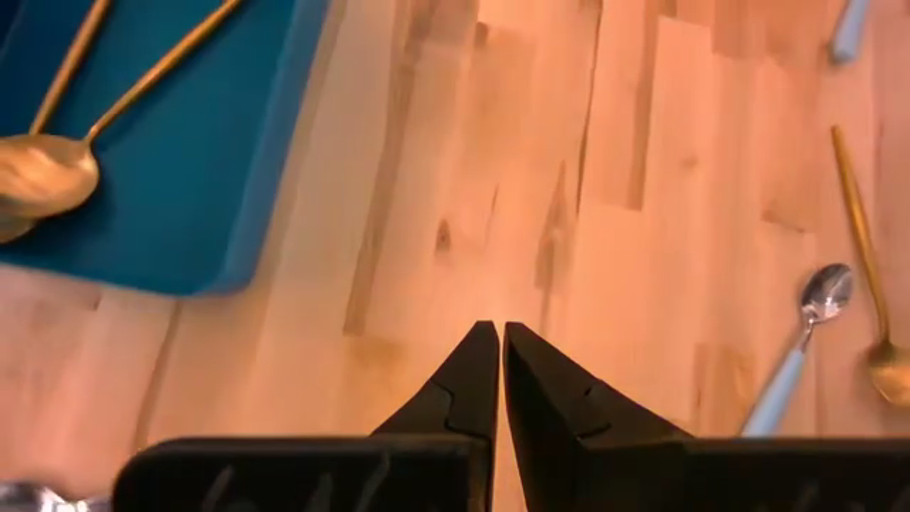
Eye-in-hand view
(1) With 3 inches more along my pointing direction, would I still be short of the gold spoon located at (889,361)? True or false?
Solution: True
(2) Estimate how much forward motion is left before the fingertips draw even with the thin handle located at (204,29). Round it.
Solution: ~21 centimeters
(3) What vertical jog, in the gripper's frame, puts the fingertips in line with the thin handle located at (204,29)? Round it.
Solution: Up 9 centimeters
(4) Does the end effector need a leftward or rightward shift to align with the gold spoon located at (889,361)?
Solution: Right
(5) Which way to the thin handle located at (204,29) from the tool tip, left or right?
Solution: Left
